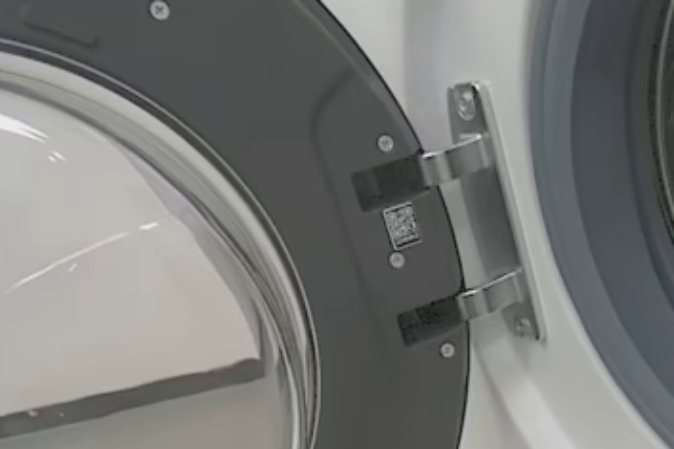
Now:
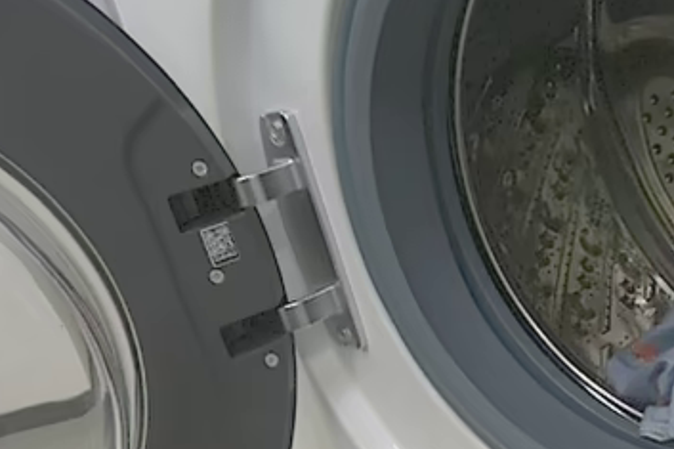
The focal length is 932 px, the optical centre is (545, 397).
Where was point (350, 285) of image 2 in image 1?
[533, 272]
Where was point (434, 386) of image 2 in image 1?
[619, 385]
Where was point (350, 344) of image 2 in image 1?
[527, 336]
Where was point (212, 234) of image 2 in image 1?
[395, 214]
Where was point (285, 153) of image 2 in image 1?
[473, 128]
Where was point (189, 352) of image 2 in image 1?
[366, 339]
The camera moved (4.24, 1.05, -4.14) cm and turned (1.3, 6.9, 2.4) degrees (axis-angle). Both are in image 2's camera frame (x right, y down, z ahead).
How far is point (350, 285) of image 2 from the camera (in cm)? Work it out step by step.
In image 1: (533, 272)
Lens distortion: small
With the camera's turn undone = (533, 272) rotated by (-1.3, -6.9, -2.4) degrees = (415, 295)
Disparity in x = 415 - 350 = 65 px
Pixels from centre = 415 - 545 = -130 px
Depth = (focal length × move right - pixels from centre × move ahead) / disparity = (932 × 4.24 - (-130) × (-4.14)) / 65 = (3951.68 - 538.2) / 65 = 3413.48 / 65 = 52.5 cm
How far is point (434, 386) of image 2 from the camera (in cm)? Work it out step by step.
In image 1: (619, 385)
Lens distortion: small
With the camera's turn undone = (619, 385) rotated by (-1.3, -6.9, -2.4) degrees = (506, 405)
Disparity in x = 506 - 434 = 72 px
Pixels from centre = 506 - 545 = -39 px
Depth = (focal length × move right - pixels from centre × move ahead) / disparity = (932 × 4.24 - (-39) × (-4.14)) / 72 = (3951.68 - 161.46) / 72 = 3790.22 / 72 = 52.6 cm
